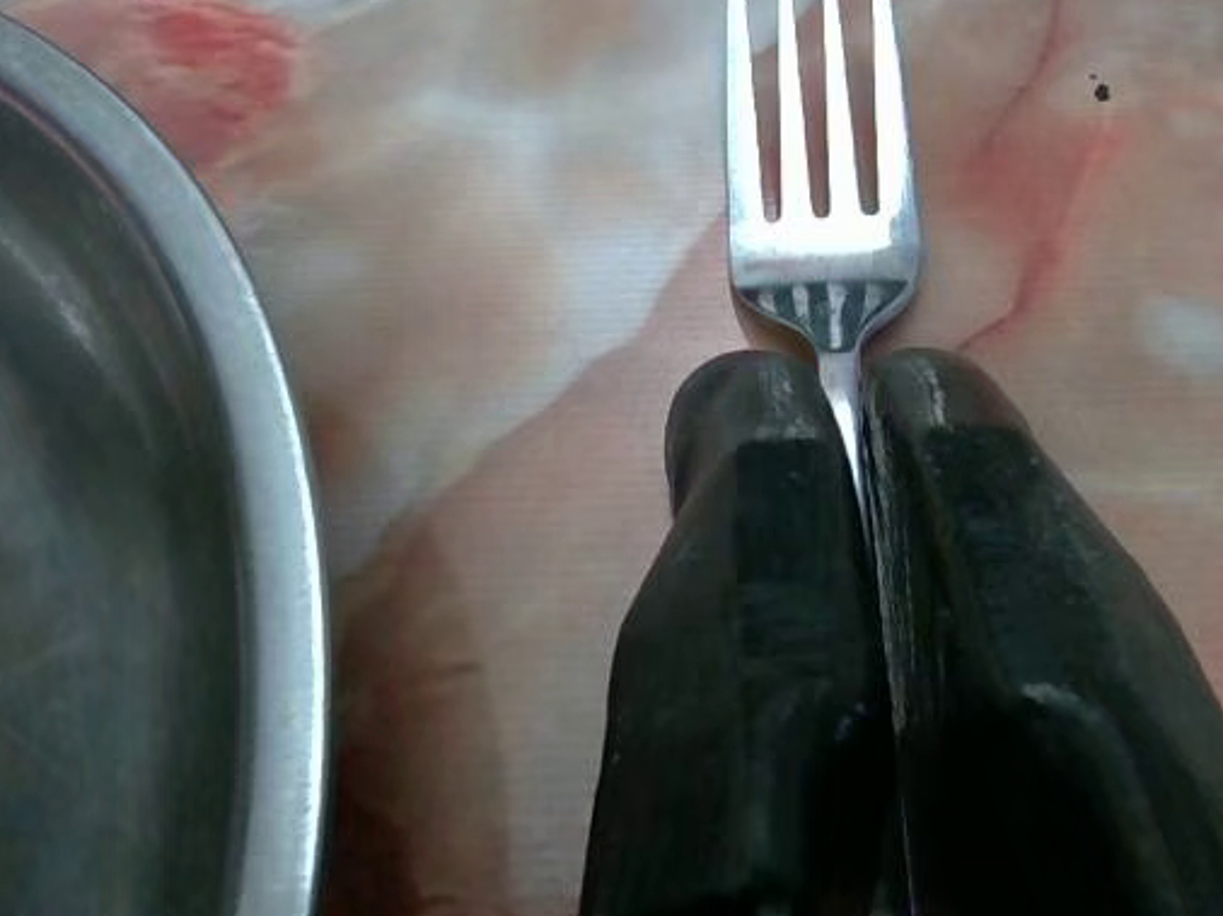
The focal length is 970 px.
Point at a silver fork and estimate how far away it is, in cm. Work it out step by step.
Pixel: (835, 276)
Edge pixels: (731, 230), (917, 223)
Size in pixels = sqrt((917 - 731)^2 + (230 - 223)^2) = 186 px
True size ≈ 2.2 cm
Depth = focal length * true size / size in pixels = 970 * 2.2 / 186 = 11.5 cm
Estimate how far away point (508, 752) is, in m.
0.09
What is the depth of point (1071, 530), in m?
0.06
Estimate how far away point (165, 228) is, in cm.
7.9
